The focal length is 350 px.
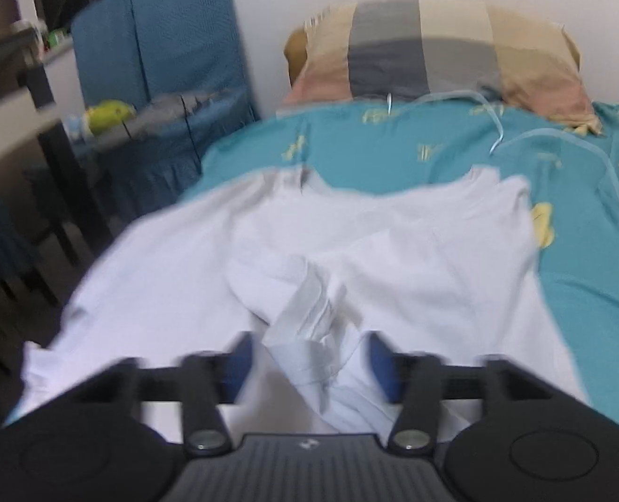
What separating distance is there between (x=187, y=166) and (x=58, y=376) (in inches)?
28.78

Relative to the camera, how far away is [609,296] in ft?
0.697

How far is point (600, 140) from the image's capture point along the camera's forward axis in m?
0.463

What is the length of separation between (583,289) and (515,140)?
1.101 ft

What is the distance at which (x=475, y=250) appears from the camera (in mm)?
253

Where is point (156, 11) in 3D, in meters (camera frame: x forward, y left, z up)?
(0.922, 0.534, 0.843)

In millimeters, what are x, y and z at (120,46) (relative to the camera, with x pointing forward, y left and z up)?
(974, 688, 752)

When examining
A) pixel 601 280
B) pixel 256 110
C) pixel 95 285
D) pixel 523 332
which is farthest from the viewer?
pixel 256 110

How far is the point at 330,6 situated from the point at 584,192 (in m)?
0.839

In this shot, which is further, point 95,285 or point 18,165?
point 18,165

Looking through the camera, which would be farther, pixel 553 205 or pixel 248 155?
pixel 248 155

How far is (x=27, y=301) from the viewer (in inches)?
41.00

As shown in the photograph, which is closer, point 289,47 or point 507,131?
point 507,131

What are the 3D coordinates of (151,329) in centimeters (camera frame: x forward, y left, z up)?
(24.0, 11.9, -5.8)

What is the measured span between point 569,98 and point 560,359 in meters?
0.720

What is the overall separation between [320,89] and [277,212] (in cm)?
51.0

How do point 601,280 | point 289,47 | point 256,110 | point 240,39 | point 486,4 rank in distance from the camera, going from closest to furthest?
point 601,280 → point 486,4 → point 289,47 → point 240,39 → point 256,110

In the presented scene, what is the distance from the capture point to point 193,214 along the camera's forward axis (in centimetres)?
35.4

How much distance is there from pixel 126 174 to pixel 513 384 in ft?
3.272

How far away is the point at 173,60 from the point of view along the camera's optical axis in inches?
40.29

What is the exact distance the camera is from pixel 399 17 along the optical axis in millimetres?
701

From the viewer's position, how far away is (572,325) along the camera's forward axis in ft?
0.654

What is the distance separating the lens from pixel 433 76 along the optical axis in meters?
0.656
